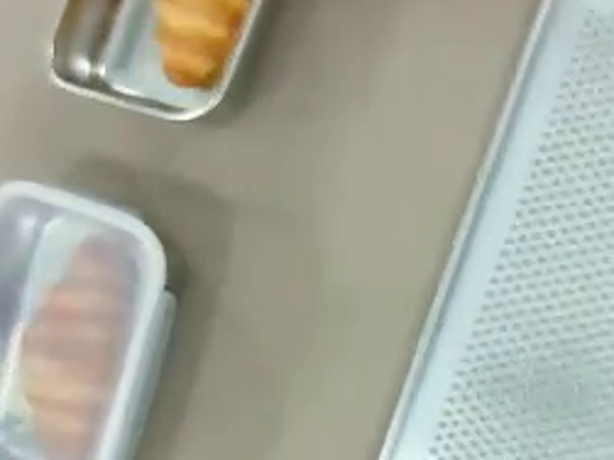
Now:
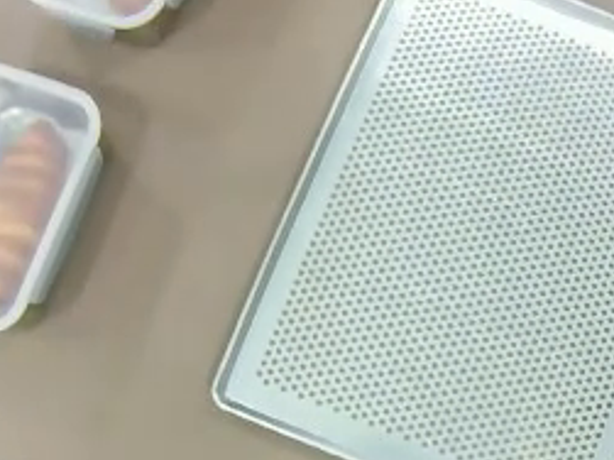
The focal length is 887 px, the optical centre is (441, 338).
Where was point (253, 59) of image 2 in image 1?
[360, 133]
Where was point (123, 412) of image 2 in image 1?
out of view
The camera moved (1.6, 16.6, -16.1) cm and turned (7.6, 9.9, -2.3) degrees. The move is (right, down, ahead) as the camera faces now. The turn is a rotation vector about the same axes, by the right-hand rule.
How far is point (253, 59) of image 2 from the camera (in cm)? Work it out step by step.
Same point in image 1: (360, 133)
Lens distortion: too large to triangulate
Depth by eye: about 67.4 cm
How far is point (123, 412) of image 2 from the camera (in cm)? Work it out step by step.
Same point in image 1: out of view, so can't triangulate
Depth by eye: about 63.6 cm
